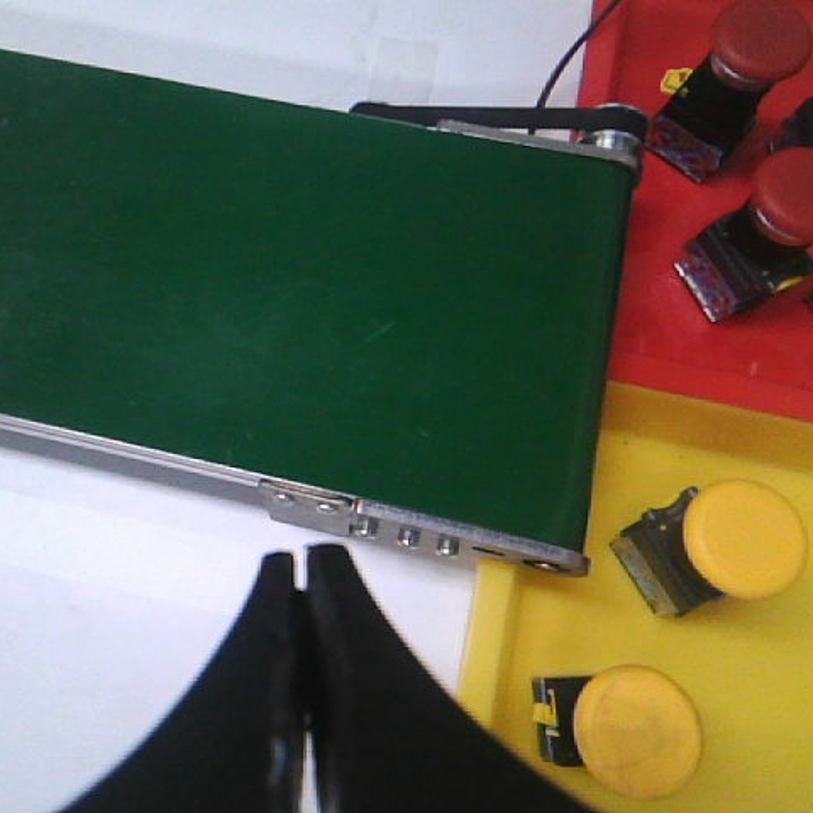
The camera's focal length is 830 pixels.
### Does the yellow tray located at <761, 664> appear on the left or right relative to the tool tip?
Right.

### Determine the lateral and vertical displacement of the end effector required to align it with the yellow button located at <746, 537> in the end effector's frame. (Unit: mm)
Shift 139 mm right and 69 mm down.

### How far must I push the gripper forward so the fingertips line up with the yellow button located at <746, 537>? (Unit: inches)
5.4 in from the fingertips.

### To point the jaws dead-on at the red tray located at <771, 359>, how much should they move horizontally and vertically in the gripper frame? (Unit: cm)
Shift 19.9 cm right and 4.5 cm down.

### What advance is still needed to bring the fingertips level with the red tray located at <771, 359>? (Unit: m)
Around 0.247 m to go.

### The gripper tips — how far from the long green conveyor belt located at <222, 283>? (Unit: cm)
My estimate: 20.8 cm.

